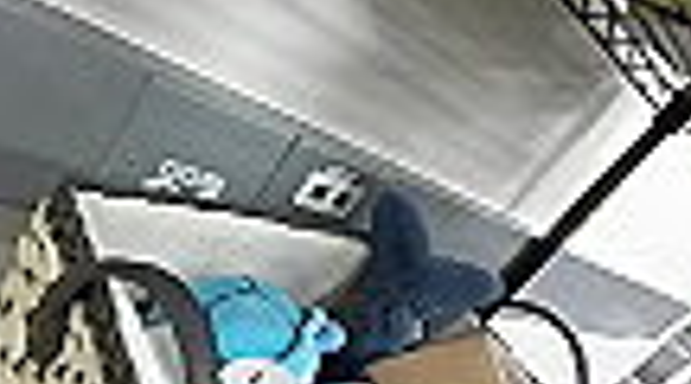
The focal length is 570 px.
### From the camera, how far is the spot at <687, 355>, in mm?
Approx. 2085 mm.

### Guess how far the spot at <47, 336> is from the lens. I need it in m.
Approx. 0.254 m.

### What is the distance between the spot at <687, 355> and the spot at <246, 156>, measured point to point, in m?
Approx. 2.174 m.

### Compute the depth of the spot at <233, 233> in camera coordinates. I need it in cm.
Approx. 40.3 cm.

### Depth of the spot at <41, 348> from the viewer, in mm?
Approx. 258 mm.

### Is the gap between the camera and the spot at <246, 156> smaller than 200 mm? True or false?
False.

